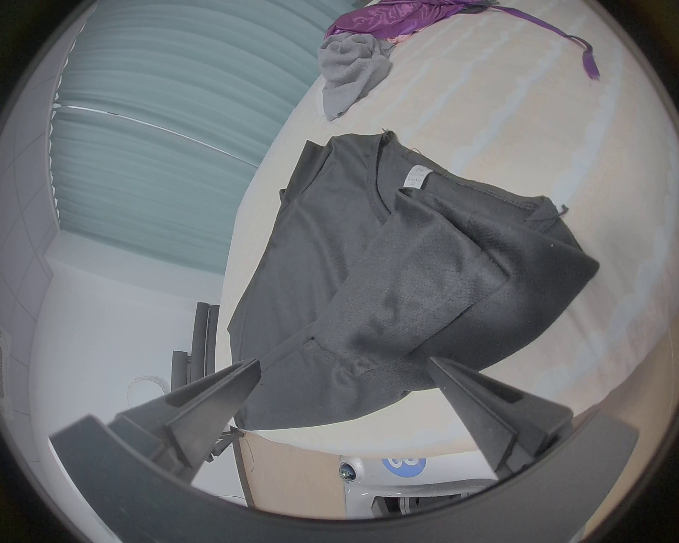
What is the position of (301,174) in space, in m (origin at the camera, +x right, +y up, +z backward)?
(-0.071, 0.181, -0.314)

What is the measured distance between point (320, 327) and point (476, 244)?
15.2 cm

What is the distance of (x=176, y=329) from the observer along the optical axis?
1659mm

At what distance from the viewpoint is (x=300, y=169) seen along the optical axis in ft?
1.029

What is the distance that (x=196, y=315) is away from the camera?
181.8 centimetres

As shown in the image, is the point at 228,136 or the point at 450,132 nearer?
the point at 450,132

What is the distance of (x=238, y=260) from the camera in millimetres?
674

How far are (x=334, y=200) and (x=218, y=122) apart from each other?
1.579 m

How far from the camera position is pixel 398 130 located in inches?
6.84

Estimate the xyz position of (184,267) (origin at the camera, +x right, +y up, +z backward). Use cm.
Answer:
(-211.4, 5.0, -203.2)

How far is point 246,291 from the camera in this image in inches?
17.70

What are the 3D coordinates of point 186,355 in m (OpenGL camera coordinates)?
(-1.710, -0.943, -1.564)

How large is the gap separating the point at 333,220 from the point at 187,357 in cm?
240.1

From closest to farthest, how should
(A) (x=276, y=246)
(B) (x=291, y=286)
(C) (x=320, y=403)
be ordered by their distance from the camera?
1. (C) (x=320, y=403)
2. (B) (x=291, y=286)
3. (A) (x=276, y=246)

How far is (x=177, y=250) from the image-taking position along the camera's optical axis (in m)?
1.813

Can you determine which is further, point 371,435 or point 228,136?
point 228,136

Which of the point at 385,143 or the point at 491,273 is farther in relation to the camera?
the point at 385,143

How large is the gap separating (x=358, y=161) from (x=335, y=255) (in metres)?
0.123

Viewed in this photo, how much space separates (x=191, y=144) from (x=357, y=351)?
186.0 cm

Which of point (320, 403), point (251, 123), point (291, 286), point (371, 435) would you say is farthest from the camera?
point (251, 123)

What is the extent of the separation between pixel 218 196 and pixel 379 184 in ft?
6.177

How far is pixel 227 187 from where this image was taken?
1.442m

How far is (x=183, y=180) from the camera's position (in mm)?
1243
